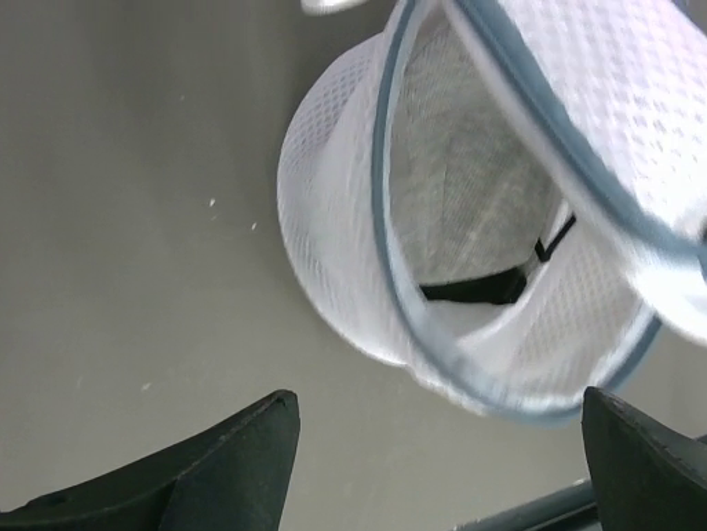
* **range to the laundry bag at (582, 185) from gripper tips:** 7.2cm
